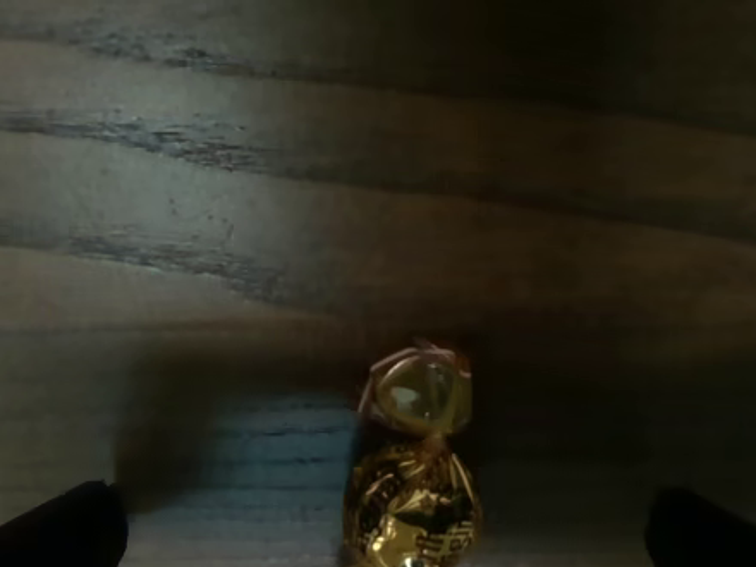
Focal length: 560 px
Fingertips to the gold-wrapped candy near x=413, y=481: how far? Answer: Around 0.5 in.
